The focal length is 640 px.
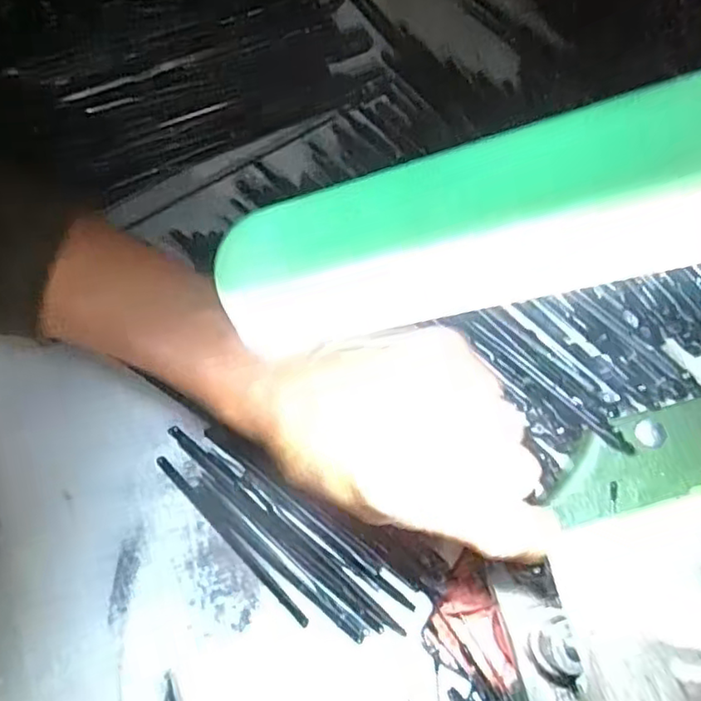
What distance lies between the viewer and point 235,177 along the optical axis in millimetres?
334

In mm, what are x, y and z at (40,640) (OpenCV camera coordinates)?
(-133, 125, 274)

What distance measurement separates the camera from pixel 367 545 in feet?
0.939

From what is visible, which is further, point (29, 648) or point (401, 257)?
point (29, 648)

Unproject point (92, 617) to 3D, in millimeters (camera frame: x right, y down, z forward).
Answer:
(-112, 116, 277)

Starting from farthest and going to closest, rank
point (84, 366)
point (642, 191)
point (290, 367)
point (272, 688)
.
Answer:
1. point (84, 366)
2. point (272, 688)
3. point (290, 367)
4. point (642, 191)

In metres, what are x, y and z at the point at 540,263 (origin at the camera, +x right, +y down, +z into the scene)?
(0.025, -0.011, 0.083)

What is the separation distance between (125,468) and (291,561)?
0.088 m

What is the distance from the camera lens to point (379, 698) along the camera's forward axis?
273 mm

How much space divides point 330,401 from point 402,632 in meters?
0.117

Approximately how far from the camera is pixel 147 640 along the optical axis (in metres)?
0.276

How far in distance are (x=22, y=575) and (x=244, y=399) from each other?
0.444 feet

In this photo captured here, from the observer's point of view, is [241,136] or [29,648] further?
[241,136]

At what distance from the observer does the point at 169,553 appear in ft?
0.938

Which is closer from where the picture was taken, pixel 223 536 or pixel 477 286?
pixel 477 286

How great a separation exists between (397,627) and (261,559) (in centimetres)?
6.7

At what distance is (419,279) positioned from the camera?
0.089 m

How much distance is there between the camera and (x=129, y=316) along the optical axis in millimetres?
245

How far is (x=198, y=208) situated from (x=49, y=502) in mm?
158

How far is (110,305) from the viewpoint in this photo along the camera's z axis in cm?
24.4

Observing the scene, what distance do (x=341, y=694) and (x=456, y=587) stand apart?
6.8 cm

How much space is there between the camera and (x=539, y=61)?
36.9 centimetres

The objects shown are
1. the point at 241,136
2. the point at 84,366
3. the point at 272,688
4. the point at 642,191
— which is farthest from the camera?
the point at 241,136
